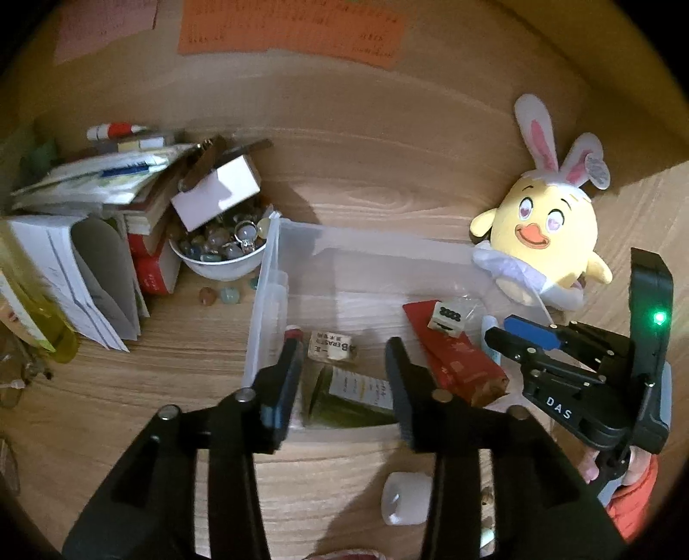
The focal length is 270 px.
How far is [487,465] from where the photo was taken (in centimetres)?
16.0

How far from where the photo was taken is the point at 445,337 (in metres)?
0.241

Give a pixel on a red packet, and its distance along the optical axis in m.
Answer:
[456,362], 0.207 m

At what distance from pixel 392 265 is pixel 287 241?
10.0cm

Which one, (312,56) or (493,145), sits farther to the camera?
(493,145)

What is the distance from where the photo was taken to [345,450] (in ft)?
0.535

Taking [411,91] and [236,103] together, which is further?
[411,91]

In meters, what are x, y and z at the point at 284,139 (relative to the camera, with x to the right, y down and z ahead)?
(-0.060, -0.140, 0.236)

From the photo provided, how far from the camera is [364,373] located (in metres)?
0.210

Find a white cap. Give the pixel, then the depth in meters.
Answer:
(407, 497), 0.115 meters

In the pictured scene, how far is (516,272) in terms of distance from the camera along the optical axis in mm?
254

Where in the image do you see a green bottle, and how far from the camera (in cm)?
[344, 401], 14.7 cm

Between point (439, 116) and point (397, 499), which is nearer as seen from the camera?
point (397, 499)

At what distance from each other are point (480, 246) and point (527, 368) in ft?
0.776

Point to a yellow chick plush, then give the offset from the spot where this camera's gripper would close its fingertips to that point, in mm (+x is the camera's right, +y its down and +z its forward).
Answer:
(542, 232), offset (233, -88, 112)

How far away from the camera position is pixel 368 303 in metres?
0.265

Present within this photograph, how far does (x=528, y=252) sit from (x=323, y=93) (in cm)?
28.3

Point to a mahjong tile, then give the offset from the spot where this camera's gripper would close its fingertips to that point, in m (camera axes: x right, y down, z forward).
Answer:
(448,322), offset (0.099, 0.007, 0.106)

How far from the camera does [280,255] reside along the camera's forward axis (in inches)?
9.04

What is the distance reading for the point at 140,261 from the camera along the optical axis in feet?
0.572

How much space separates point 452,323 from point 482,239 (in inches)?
7.58

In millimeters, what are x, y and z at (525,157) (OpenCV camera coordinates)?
(263, -175, 287)

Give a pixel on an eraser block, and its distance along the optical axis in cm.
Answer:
(333,346), 20.6 cm
